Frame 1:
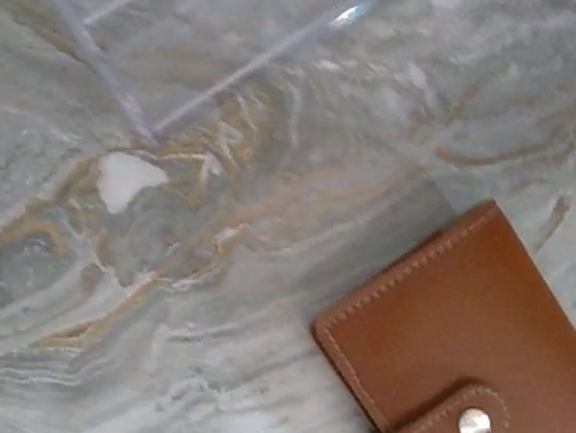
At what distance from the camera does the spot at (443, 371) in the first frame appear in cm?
The depth is 19.6 cm.
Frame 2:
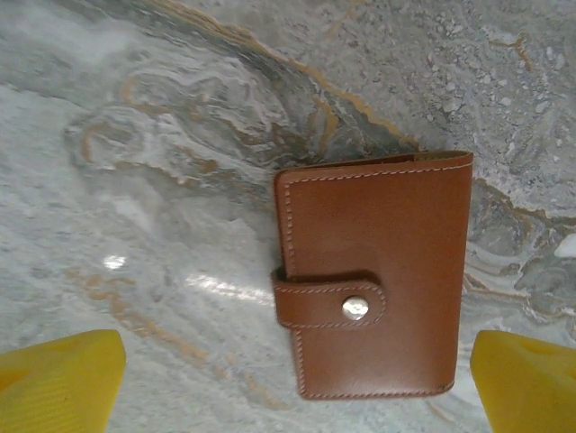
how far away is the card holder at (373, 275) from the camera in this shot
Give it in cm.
Close to 13.5 cm.
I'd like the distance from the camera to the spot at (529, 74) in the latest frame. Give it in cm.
Close to 13.7 cm.
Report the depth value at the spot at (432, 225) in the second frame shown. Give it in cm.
Roughly 13.1 cm from the viewpoint.
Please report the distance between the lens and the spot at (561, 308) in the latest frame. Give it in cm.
Around 17.7 cm.
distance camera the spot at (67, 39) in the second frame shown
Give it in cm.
Close to 11.9 cm.
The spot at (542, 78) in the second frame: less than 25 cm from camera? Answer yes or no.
Yes.
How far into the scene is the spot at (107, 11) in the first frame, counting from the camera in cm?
Close to 21.2 cm.
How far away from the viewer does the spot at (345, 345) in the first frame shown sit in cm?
Maybe 19.7 cm.
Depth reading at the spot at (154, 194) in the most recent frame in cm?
The depth is 14.0 cm.
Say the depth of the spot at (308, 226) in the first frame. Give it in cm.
Roughly 21.6 cm.
